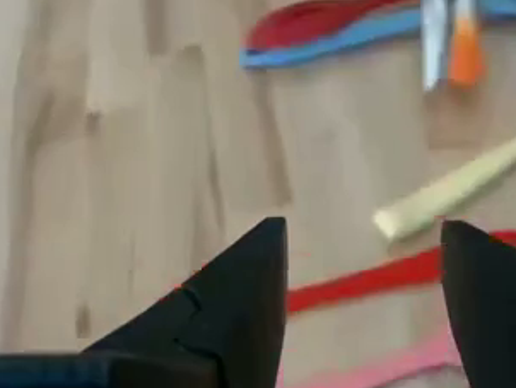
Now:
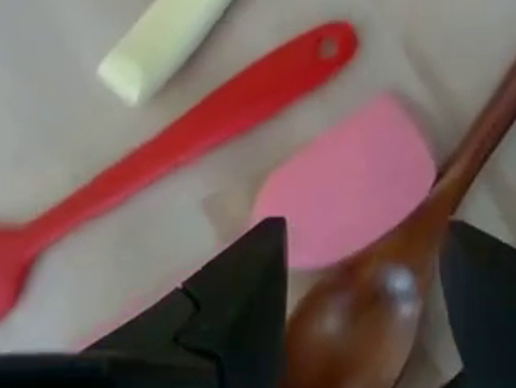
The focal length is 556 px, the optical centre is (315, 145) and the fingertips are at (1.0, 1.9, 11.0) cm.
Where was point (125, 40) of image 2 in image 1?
[395, 206]
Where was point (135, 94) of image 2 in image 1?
[394, 233]
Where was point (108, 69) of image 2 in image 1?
[379, 219]
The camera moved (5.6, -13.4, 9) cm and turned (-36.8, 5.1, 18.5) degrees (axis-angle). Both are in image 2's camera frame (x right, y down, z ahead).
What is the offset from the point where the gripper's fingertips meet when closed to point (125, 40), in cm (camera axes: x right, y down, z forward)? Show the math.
Same point in image 1: (395, 206)
Lens distortion: small
Corrected for the turn = (395, 206) rotated by (36.8, -5.1, -18.5) degrees = (305, -202)
Disparity in y = -202 - 40 = -242 px
Pixels from centre = -202 - 145 = -347 px
Depth = (focal length * move down - pixels from centre * move ahead) / disparity = (556 * (-13.4) - (-347) * 9) / (-242) = (-7450.4 - (-3123)) / (-242) = -4327.4 / (-242) = 17.9 cm
Right of the camera = (x - centre x) * depth / focal length = (125 - 315) * 17.9 / 556 = -6.1 cm
Down from the camera = (y - centre y) * depth / focal length = (40 - 145) * 17.9 / 556 = -3.4 cm
Offset = (right, down, depth) - fingertips = (-6.1, -3.4, 17.9) - (1.0, 1.9, 11.0) = (-7.1, -5.3, 6.9) cm
Would the fingertips close on that exact spot? no
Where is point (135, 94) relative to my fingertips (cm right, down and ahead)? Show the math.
Same point in image 1: (394, 233)
Lens distortion: small
Corrected for the turn = (394, 233) rotated by (36.8, -5.1, -18.5) degrees = (313, -167)
Disparity in y = -167 - 94 = -261 px
Pixels from centre = -167 - 145 = -312 px
Depth = (focal length * move down - pixels from centre * move ahead) / disparity = (556 * (-13.4) - (-312) * 9) / (-261) = (-7450.4 - (-2808)) / (-261) = -4642.4 / (-261) = 17.8 cm
Right of the camera = (x - centre x) * depth / focal length = (135 - 315) * 17.8 / 556 = -5.8 cm
Down from the camera = (y - centre y) * depth / focal length = (94 - 145) * 17.8 / 556 = -1.6 cm
Offset = (right, down, depth) - fingertips = (-5.8, -1.6, 17.8) - (1.0, 1.9, 11.0) = (-6.8, -3.5, 6.8) cm
Would the fingertips close on that exact spot? no
